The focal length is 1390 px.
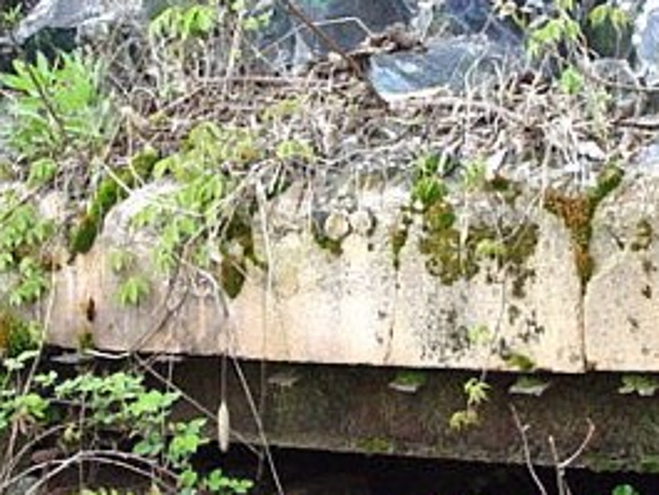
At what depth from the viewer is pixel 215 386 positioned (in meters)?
4.08

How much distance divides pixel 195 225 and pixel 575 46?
1066 millimetres

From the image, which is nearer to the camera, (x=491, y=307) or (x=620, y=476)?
(x=491, y=307)

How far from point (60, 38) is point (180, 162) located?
1453mm

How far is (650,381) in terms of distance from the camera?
3.07 metres

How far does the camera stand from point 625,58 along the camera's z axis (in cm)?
340

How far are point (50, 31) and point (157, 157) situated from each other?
1269mm

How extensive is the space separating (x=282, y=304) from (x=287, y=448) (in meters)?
0.88

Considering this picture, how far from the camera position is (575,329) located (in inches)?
120

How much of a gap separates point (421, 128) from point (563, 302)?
70cm

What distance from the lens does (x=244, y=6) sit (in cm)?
425

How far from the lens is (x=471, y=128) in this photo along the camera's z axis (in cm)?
341

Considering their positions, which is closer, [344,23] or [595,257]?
[595,257]

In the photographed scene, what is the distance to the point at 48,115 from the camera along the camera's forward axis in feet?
13.5

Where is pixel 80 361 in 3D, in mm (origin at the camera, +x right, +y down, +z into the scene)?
(-707, 323, 4076)

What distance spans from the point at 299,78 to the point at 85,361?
3.33 feet

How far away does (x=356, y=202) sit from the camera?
3399 millimetres

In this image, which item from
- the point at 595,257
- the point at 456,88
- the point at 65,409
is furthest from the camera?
the point at 65,409

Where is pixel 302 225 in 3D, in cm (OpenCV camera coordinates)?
(-7, -6, 347)

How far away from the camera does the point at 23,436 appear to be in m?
4.28

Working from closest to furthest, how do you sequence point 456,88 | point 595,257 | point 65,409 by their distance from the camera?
point 595,257
point 456,88
point 65,409

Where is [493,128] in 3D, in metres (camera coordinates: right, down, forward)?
(0.40, -0.29, 3.37)
